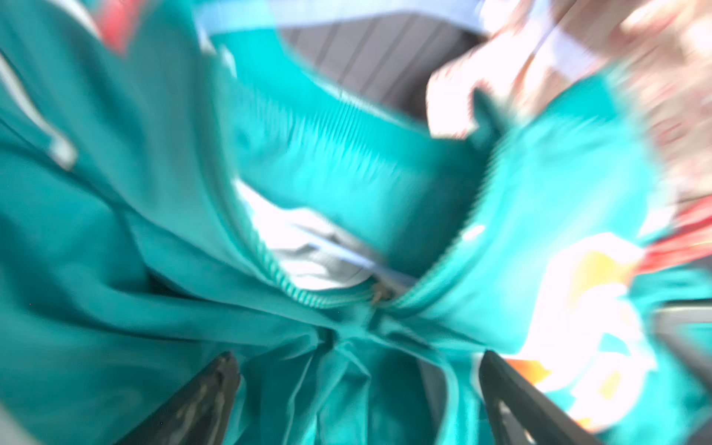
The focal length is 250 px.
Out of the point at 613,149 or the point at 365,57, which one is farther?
the point at 365,57

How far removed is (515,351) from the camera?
0.101 m

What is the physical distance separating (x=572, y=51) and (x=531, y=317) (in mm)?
445

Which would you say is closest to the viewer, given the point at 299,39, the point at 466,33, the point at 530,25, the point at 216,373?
the point at 216,373

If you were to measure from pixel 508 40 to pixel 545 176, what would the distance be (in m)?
0.427

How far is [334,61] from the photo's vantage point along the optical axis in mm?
491

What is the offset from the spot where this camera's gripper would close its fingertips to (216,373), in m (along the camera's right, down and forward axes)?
(-0.046, -0.004, -0.013)

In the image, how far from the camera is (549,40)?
0.379m

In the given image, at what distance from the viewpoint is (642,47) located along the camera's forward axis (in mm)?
303

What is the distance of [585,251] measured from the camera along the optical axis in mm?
99

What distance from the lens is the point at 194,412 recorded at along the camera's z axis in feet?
0.235

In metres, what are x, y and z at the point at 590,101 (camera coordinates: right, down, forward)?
(0.094, -0.046, 0.100)

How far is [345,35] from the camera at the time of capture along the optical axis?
0.451m

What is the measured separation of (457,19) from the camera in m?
0.457

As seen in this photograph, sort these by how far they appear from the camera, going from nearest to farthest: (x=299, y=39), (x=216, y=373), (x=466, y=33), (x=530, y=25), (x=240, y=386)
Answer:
(x=216, y=373), (x=240, y=386), (x=530, y=25), (x=299, y=39), (x=466, y=33)

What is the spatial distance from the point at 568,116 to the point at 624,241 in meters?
0.054

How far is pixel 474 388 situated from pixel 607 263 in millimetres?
83

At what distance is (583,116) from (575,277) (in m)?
0.059

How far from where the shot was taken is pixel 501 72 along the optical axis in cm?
41.6

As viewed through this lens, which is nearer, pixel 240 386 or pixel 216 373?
pixel 216 373

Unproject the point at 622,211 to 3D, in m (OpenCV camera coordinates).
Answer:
(0.108, -0.004, 0.100)

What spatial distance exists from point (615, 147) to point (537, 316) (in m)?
0.070

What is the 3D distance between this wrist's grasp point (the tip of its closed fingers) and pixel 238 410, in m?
0.067

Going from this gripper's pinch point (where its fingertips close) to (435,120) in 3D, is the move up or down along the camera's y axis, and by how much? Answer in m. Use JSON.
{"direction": "up", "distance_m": 0.232}

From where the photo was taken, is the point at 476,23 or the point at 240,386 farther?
the point at 476,23

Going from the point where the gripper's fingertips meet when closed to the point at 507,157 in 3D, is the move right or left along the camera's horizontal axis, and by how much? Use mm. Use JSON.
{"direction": "right", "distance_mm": 54}

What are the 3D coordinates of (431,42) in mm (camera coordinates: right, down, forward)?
(146, -328, 484)
